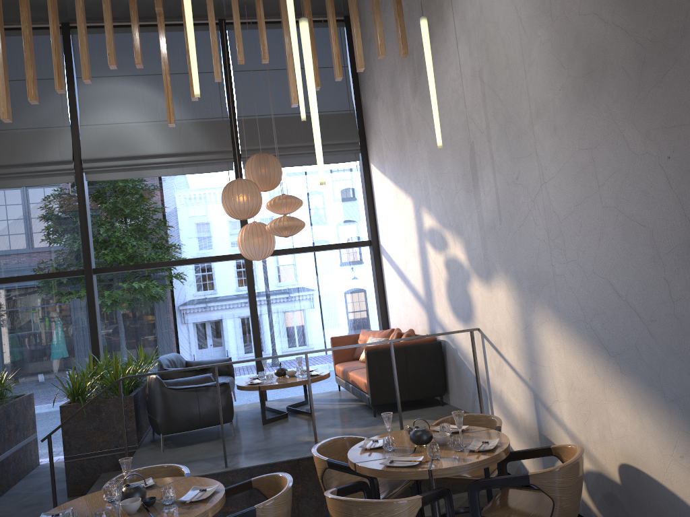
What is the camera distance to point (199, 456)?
5437 millimetres

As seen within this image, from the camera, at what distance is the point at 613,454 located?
3.66 meters

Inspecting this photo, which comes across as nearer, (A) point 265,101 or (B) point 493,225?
(B) point 493,225

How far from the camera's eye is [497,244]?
490 cm

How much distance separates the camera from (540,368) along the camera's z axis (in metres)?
4.43

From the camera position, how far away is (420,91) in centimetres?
629

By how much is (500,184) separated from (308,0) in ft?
8.80

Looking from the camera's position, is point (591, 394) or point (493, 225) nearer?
point (591, 394)

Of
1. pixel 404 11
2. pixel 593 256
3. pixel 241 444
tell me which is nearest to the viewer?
pixel 593 256

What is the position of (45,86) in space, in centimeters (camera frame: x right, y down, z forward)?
(-396, -228, 791)

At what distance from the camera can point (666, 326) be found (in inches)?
122

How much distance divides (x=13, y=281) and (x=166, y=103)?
385 centimetres

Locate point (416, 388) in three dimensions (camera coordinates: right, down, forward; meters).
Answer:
(0.74, 1.36, 6.26)

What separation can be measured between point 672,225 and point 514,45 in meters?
1.94

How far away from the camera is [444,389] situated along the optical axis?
6.33 metres

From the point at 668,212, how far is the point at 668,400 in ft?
3.27

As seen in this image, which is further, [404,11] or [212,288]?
[212,288]

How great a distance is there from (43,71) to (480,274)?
20.9ft

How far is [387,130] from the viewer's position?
7.57m

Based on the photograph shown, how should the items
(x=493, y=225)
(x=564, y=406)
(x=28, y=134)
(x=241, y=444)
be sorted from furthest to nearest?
(x=28, y=134), (x=241, y=444), (x=493, y=225), (x=564, y=406)

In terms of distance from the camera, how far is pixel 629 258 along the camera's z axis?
333 centimetres

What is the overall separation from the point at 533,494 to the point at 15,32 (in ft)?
27.0

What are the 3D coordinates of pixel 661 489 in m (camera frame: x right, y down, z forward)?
(1.73, 1.27, 3.27)
